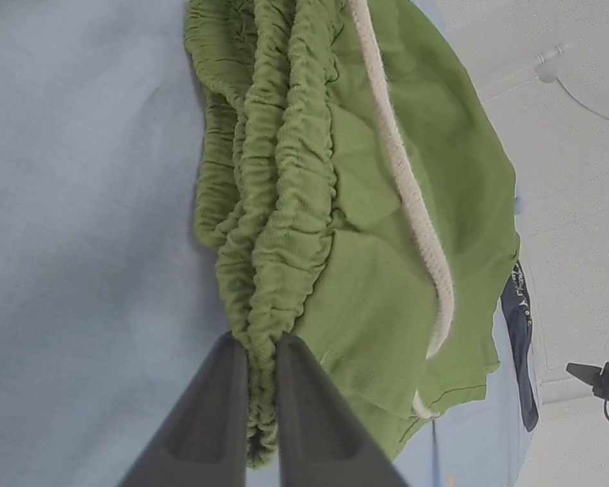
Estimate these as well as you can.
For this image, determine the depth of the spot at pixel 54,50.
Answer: Around 2.8 inches
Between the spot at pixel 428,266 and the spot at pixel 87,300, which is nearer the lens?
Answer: The spot at pixel 87,300
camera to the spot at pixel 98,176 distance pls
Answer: Around 3.2 inches
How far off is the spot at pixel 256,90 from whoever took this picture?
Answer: Around 3.4 inches
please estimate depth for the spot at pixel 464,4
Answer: Around 58.7 inches
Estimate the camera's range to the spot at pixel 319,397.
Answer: Around 2.9 inches
